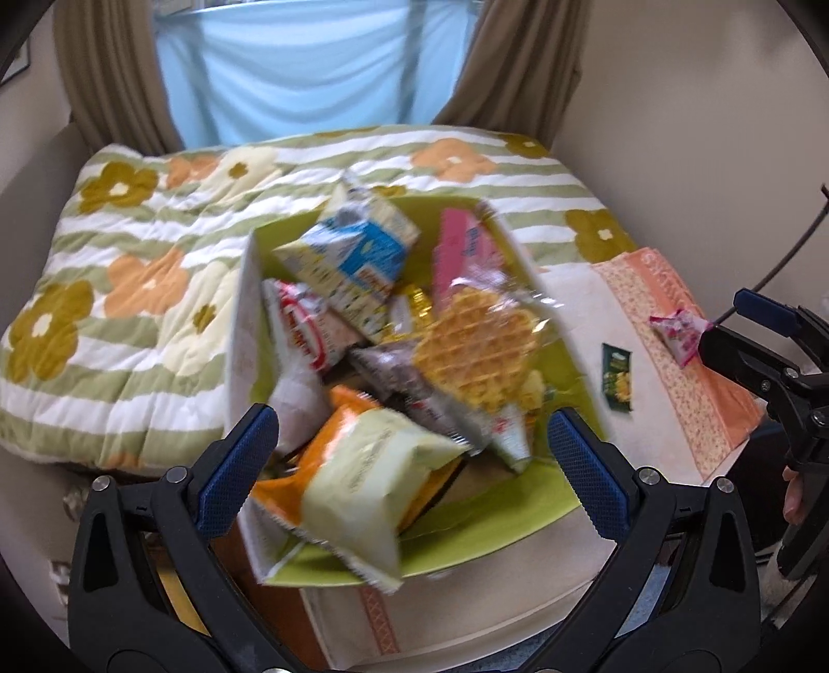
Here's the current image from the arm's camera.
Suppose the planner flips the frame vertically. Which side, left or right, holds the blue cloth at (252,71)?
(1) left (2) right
1

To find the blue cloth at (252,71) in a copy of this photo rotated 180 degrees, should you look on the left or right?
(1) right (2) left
1

